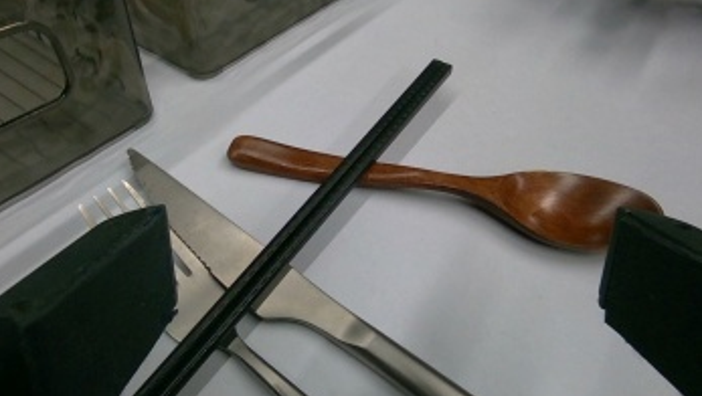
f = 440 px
The estimated depth of the fork at (195, 300) from the camera is one hundred fifty-four millimetres.
Of the two, the point at (140, 11) and the black chopstick at (324, 213), the one nearest the camera is the black chopstick at (324, 213).
Measured from the camera, the point at (280, 29) sits behind the steel knife at (324, 314) by one hundred eight millimetres.
The estimated distance from the fork at (195, 300) to the point at (369, 217) is seventy-six millimetres.
Looking through the camera, the point at (369, 217) is about one hundred eighty-seven millimetres away.
Of the point at (35, 61) and the point at (300, 269), the one with the larger depth is the point at (35, 61).
The segment joining the steel knife at (324, 314) and the black chopstick at (324, 213) has a length of forty-one millimetres.
